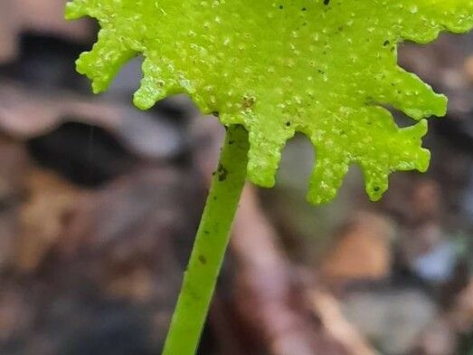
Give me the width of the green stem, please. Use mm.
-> 3 mm
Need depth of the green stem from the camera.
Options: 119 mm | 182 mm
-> 119 mm
